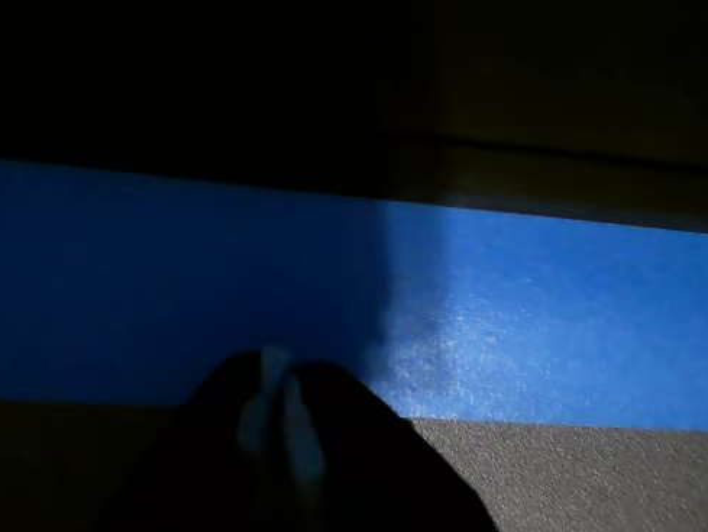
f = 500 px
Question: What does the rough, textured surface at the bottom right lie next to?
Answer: It lies next to the lower edge of the blue strip.

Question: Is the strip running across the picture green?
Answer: No, it's blue.

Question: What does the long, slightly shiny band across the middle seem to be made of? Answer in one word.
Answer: Tape

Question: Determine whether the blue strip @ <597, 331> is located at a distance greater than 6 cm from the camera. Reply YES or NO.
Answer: YES

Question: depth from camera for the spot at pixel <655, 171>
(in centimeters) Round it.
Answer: Seen from the camera, the spot at pixel <655, 171> lies at a depth of 12 cm.

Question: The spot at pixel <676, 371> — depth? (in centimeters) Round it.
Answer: The spot at pixel <676, 371> is at a depth of 13 cm.

